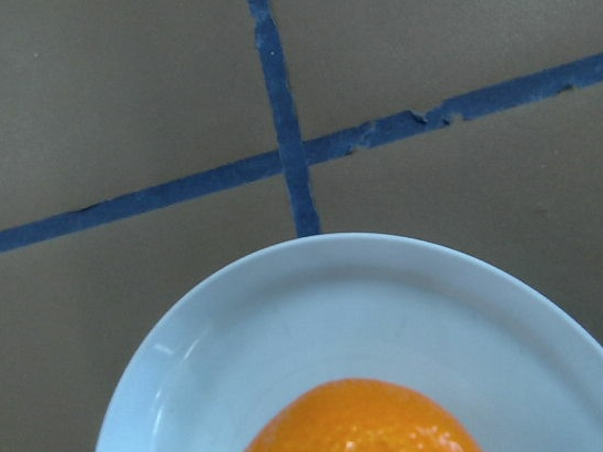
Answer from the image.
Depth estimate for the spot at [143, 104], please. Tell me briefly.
About 222 mm from the camera.

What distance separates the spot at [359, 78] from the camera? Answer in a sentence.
The spot at [359, 78] sits about 194 mm away.

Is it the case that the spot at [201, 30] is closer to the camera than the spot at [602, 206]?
No.

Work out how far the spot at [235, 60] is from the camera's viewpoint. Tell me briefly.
About 211 mm.

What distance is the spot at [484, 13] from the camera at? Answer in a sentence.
That's 182 mm.

